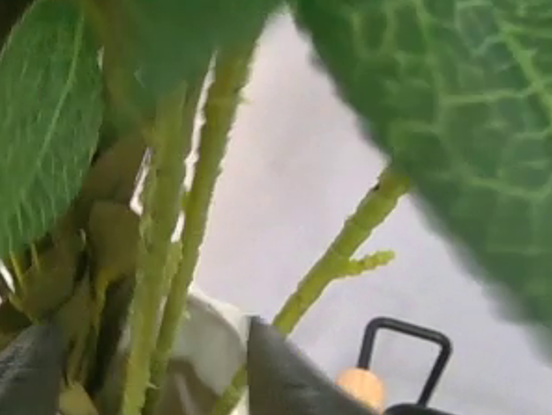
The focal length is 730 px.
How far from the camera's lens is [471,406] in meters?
0.36

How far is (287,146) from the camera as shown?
31.0cm

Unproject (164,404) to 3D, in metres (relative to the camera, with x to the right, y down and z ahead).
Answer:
(-0.029, 0.051, 0.185)

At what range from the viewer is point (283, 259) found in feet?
1.12

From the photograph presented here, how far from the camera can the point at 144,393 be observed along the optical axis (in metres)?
0.17

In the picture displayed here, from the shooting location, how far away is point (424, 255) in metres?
0.33

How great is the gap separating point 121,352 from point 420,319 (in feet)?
0.67

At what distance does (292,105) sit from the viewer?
299 millimetres

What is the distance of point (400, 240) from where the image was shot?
0.33m

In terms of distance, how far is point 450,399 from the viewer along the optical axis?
0.36 m

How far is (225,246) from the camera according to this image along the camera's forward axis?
346 mm

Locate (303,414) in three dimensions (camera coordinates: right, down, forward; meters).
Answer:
(0.004, 0.028, 0.097)

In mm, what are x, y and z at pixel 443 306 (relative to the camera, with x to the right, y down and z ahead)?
(73, 44, 335)

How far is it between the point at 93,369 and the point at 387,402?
0.20m
